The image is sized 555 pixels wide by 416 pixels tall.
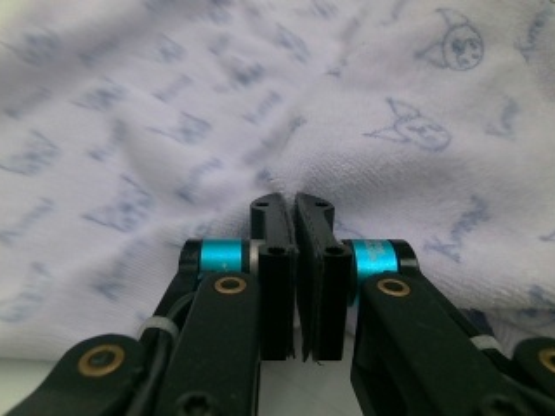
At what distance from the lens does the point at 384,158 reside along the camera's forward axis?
0.140 metres

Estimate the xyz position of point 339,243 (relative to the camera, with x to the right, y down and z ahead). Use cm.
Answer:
(1.4, 0.8, 8.6)

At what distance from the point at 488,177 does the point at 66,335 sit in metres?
0.164

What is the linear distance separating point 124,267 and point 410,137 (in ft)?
0.408

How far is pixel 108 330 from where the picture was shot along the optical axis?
133mm

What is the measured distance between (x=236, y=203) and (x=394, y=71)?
0.097 metres

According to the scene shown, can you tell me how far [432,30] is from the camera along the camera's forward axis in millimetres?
181

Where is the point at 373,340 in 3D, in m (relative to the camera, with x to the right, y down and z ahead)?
(0.017, 0.024, 0.070)

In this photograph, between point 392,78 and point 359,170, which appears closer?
point 359,170

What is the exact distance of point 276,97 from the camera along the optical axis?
0.211 meters

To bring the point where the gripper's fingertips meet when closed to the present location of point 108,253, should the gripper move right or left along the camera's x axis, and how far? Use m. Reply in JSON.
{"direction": "left", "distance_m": 0.071}

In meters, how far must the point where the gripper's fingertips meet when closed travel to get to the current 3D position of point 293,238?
0.014

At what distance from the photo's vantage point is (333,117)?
16.7cm

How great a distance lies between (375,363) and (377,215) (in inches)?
3.06

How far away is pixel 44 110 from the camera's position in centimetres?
19.7

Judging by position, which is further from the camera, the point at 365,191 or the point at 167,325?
the point at 365,191

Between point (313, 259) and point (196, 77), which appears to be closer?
point (313, 259)

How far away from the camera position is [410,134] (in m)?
0.153

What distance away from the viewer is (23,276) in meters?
0.142

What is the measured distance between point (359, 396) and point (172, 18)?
25.9cm

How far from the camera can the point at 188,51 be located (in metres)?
0.235

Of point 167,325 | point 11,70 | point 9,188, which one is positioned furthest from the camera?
point 11,70

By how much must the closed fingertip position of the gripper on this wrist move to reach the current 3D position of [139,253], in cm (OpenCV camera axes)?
(-5.8, 1.1, 3.7)

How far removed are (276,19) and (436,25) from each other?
0.384 ft

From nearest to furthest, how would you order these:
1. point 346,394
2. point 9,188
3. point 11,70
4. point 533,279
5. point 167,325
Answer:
point 167,325 → point 533,279 → point 346,394 → point 9,188 → point 11,70

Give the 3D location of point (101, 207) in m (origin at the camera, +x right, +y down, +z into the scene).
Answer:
(-0.079, 0.000, 0.163)

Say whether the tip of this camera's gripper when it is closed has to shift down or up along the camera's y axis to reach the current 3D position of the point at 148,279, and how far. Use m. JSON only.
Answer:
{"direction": "down", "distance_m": 0.021}
